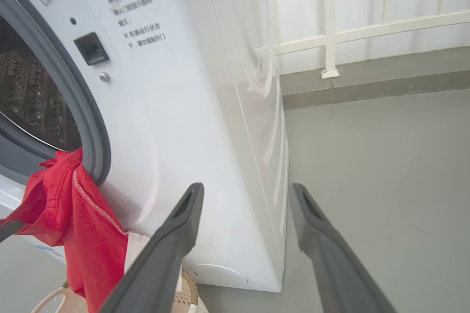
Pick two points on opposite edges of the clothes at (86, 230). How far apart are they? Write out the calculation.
Actual size ≈ 19.5 cm
Opposite edges: (28, 181), (125, 263)
Apparent size = sqrt((125 - 28)^2 + (263 - 181)^2) = 127 px
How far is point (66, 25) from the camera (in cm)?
15.9
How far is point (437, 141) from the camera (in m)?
0.616
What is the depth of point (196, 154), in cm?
19.9
